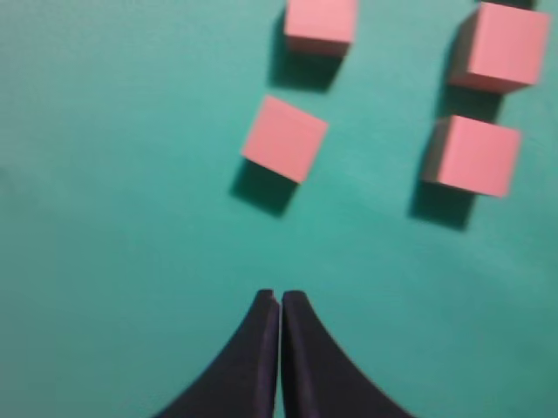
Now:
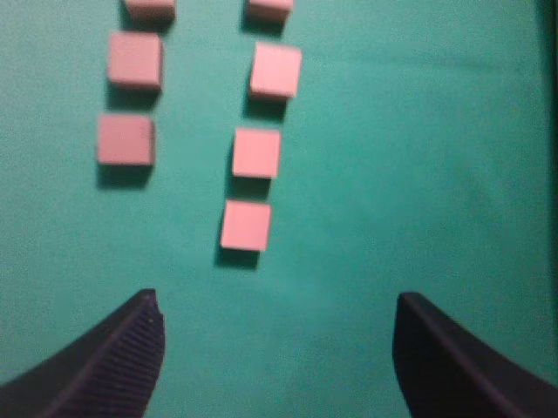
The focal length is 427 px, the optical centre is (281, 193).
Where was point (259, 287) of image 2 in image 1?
[467, 255]
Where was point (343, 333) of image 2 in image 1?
out of view
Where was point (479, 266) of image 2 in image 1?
out of view
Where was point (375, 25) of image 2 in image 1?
out of view
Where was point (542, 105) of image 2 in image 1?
out of view
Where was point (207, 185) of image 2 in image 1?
[419, 100]
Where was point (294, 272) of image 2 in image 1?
[521, 242]
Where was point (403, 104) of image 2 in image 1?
out of view
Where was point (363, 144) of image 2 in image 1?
out of view
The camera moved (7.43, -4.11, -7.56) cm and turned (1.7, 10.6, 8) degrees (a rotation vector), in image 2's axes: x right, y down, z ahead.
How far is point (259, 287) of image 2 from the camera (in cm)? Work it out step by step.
In image 1: (467, 255)
Lens distortion: small
Corrected for the turn = (467, 255) rotated by (-1.7, -10.6, -8) degrees = (387, 244)
Shift in x = 387 - 259 = 128 px
Pixels from centre = 387 - 281 = 106 px
Depth = (focal length × move right - pixels from centre × move ahead) / shift = (427 × 7.43 - 106 × (-7.56)) / 128 = (3172.61 - (-801.36)) / 128 = 3973.97 / 128 = 31.0 cm
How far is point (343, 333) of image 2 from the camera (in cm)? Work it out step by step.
In image 1: out of view, so can't triangulate
Depth ≈ 32.5 cm
